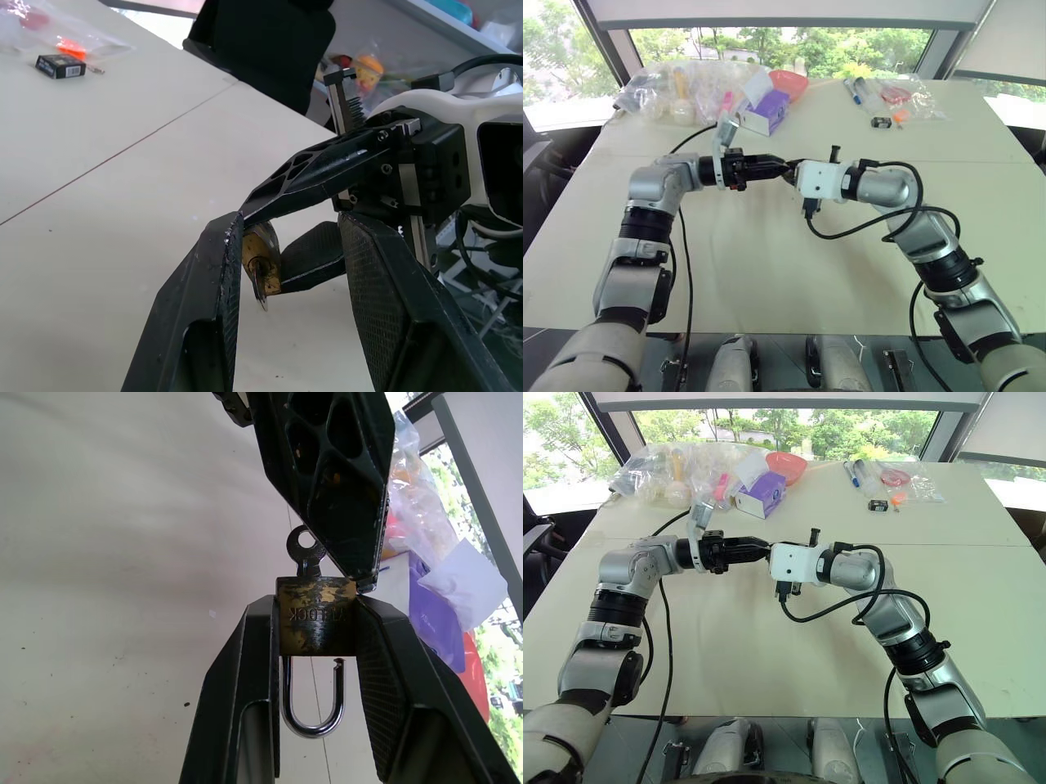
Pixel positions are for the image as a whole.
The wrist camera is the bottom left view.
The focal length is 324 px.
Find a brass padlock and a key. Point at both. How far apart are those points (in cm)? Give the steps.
Brass padlock: pixel (315, 625), depth: about 9.2 cm
Key: pixel (306, 551), depth: about 10.1 cm
Gap in the image plane: about 2.2 cm
Depth gap = 10.1 - 9.2 = 0.9 cm
Total distance = sqrt(gap in the image plane^2 + depth gap^2) = sqrt(2.2^2 + 0.9^2) = 2.4 cm
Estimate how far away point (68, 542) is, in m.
0.181
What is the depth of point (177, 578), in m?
0.224
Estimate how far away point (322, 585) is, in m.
0.093
